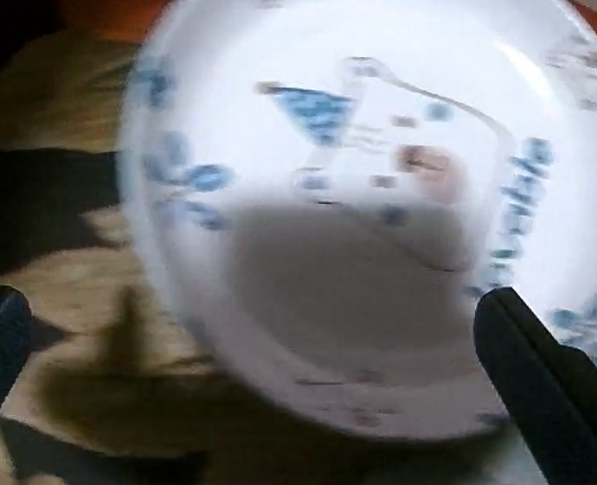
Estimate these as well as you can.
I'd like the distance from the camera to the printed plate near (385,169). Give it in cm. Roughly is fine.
19 centimeters, roughly.

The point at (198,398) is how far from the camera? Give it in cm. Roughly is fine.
Roughly 17 centimeters.

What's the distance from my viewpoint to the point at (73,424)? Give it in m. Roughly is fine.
Estimated at 0.17 meters.

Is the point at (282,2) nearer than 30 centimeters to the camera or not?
yes

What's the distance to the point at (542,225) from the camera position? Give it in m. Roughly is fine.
0.19 meters.

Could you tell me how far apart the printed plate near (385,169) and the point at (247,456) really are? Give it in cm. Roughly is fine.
Looks like 11 centimeters.

